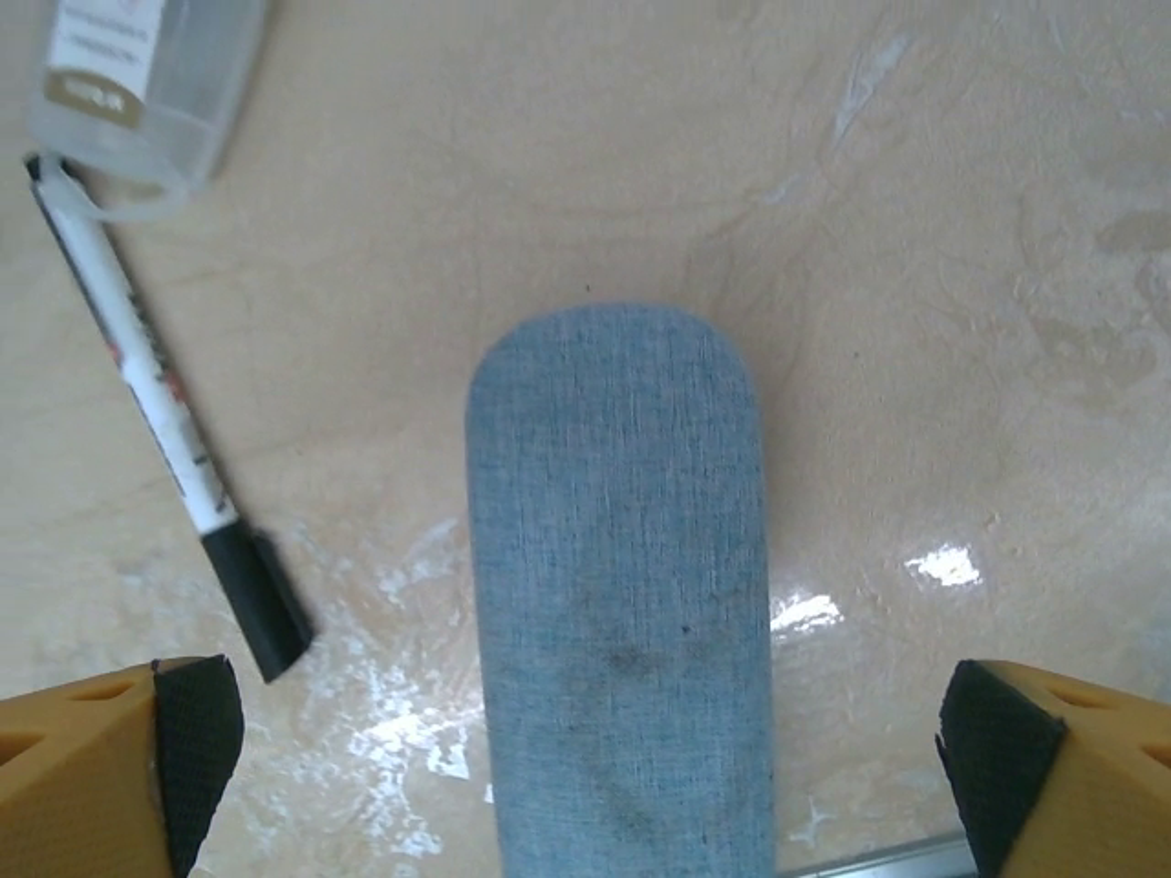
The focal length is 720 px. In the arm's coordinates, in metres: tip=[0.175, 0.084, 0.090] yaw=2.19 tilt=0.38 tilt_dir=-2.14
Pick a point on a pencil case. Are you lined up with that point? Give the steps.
Pencil case: pixel (619, 549)
Spot straight below the gripper: (624, 582)
Offset right in the image ~ -0.001 m
Offset up in the image ~ 0.007 m
Image right, in the arm's axes = (cos(yaw), sin(yaw)) = (cos(2.19), sin(2.19)) = (-0.580, 0.814)
Image up, in the arm's axes = (-sin(yaw), cos(yaw)) = (-0.814, -0.580)
Move = offset right * image right + offset up * image up = -0.001 * (-0.580, 0.814) + 0.007 * (-0.814, -0.580) = (-0.005, -0.005) m
Target = tip + move = (0.175, 0.084) + (-0.005, -0.005) = (0.170, 0.079) m
Distance to move = sqrt((-0.005)**2 + (-0.005)**2) = 0.007 m
Lined up (within 0.02 m)? 0.007 < 0.02, so yes
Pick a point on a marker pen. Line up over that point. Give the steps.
Marker pen: pixel (156, 421)
Spot straight below the gripper: (624, 582)
Offset right in the image ~ -0.119 m
Offset up in the image ~ 0.027 m
Image right, in the arm's axes = (cos(yaw), sin(yaw)) = (cos(2.19), sin(2.19)) = (-0.580, 0.814)
Image up, in the arm's axes = (-sin(yaw), cos(yaw)) = (-0.814, -0.580)
Move = offset right * image right + offset up * image up = -0.119 * (-0.580, 0.814) + 0.027 * (-0.814, -0.580) = (0.047, -0.113) m
Target = tip + move = (0.175, 0.084) + (0.047, -0.113) = (0.222, -0.029) m
Distance to move = sqrt(0.047**2 + (-0.113)**2) = 0.122 m
Lined up already (within 0.02 m)? 0.122 >= 0.02, so no
